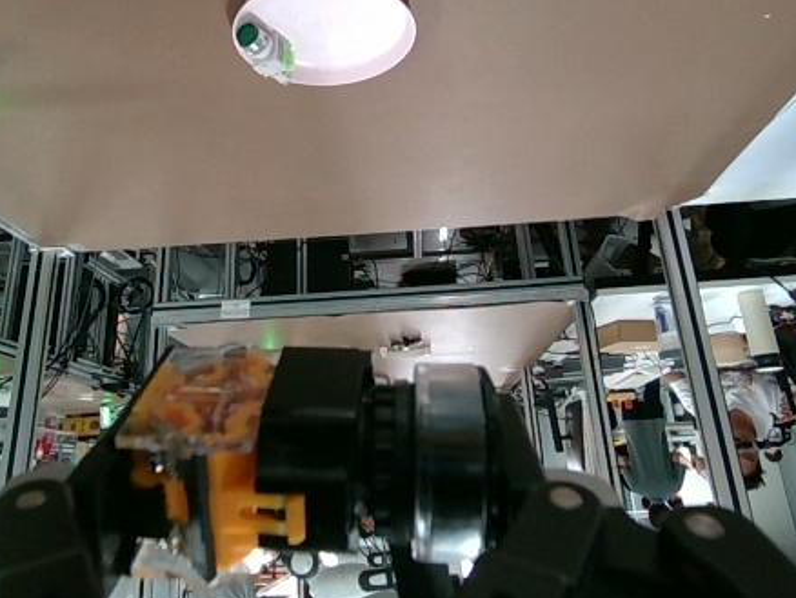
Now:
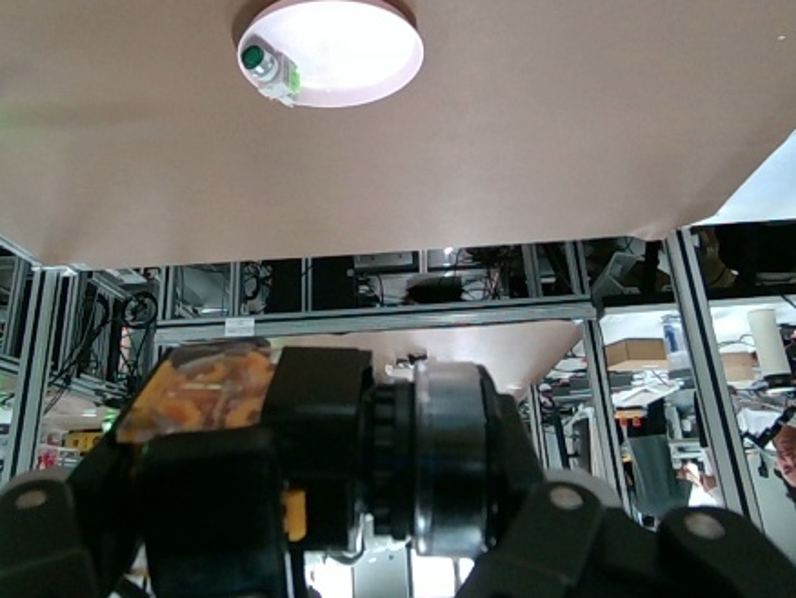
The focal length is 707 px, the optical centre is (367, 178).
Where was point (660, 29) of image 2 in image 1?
[648, 8]
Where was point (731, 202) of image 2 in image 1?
[720, 182]
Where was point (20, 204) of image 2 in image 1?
[18, 184]
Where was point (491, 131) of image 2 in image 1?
[483, 110]
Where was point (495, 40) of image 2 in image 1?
[486, 18]
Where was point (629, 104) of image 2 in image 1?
[619, 83]
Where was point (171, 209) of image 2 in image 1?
[167, 189]
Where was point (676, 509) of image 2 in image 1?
on the gripper
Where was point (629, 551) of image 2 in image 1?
on the gripper
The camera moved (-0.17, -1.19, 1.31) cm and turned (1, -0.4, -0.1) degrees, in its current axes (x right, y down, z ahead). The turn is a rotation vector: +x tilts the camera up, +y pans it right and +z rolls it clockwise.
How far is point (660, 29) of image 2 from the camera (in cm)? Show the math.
In image 1: (648, 8)
Lens distortion: small
With the camera's turn undone = (648, 8) rotated by (-1, 0.4, 0.1) degrees = (653, 21)
Parallax in y = 21 - 29 = -8 px, too small to triangulate
Estimated depth ≈ 71.1 cm
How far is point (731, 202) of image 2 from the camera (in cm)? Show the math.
In image 1: (720, 182)
Lens distortion: small
With the camera's turn undone = (720, 182) rotated by (-1, 0.4, 0.1) degrees = (726, 195)
Parallax in y = 195 - 202 = -7 px, too small to triangulate
Estimated depth ≈ 118.6 cm
